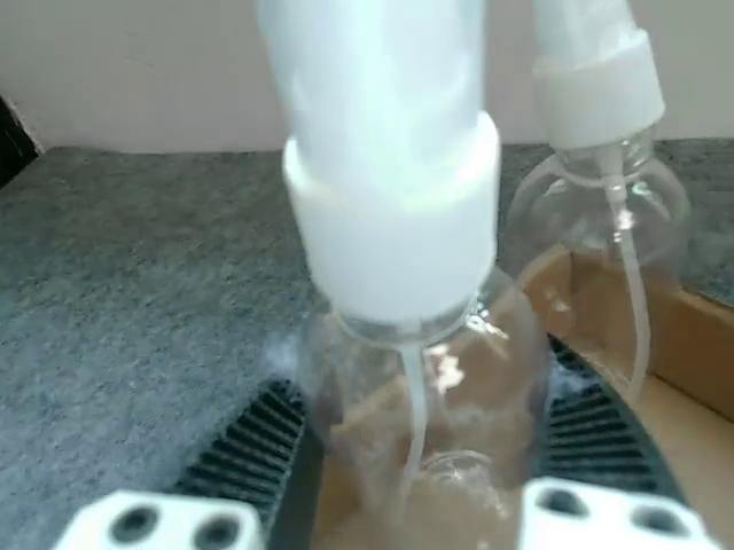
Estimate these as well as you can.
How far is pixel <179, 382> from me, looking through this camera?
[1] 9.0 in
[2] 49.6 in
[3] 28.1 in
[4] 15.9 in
1
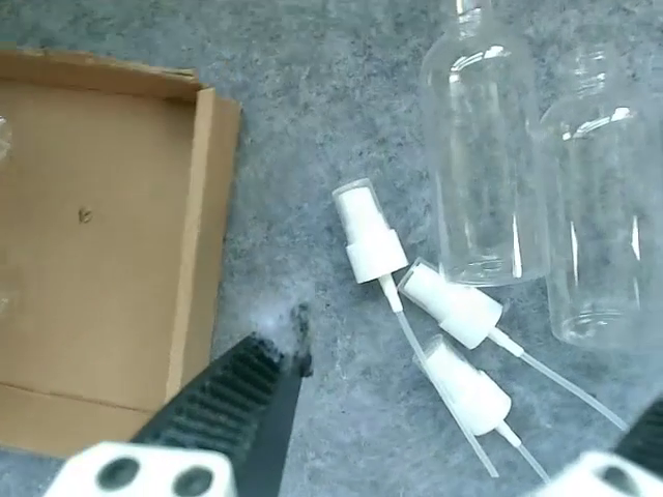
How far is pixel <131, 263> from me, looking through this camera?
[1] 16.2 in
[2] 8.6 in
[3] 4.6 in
2
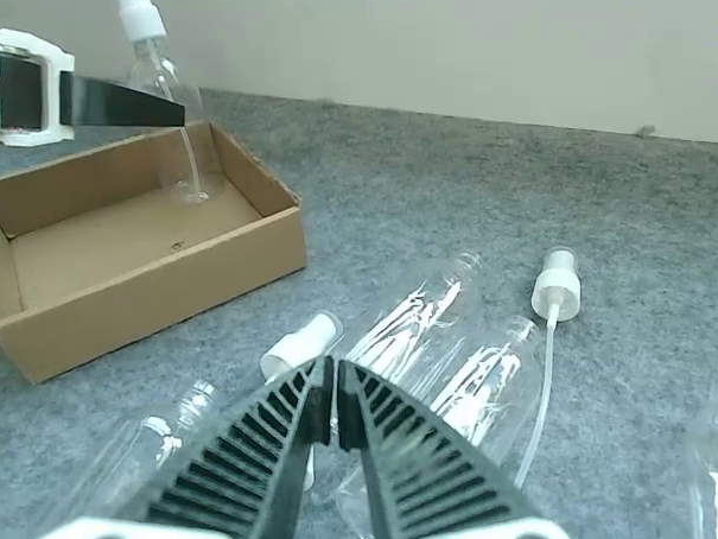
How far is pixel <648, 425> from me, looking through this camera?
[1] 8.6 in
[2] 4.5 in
1
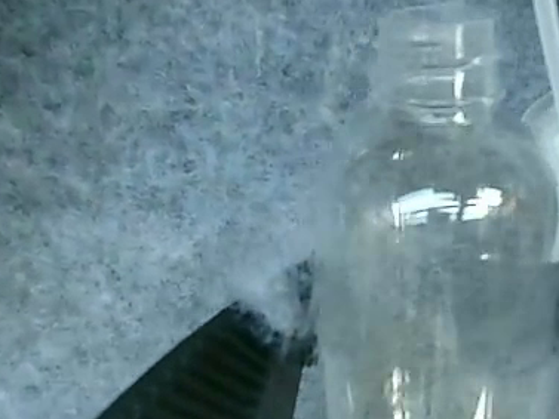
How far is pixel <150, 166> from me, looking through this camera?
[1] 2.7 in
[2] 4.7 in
2
